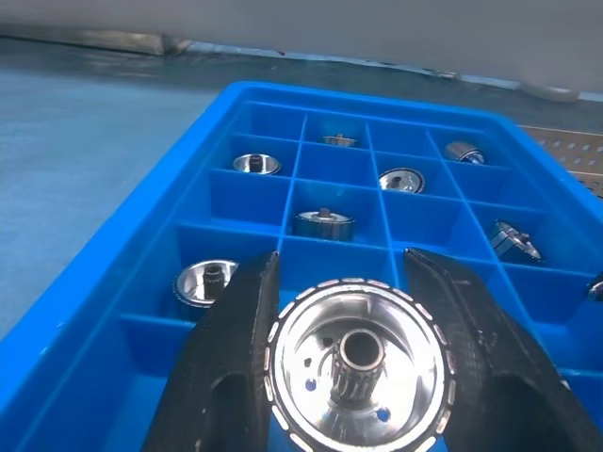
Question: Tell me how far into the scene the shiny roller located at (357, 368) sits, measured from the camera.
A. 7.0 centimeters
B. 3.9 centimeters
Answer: A

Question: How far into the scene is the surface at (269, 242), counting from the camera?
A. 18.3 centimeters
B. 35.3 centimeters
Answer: A

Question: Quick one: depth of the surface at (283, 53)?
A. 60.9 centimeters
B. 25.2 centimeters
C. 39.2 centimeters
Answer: A

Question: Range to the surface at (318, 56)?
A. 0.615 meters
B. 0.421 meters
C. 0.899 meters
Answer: A

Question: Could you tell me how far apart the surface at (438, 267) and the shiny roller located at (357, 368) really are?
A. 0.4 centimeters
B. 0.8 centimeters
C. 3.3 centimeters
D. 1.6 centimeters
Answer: C

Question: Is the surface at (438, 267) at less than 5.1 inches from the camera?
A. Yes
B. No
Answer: A

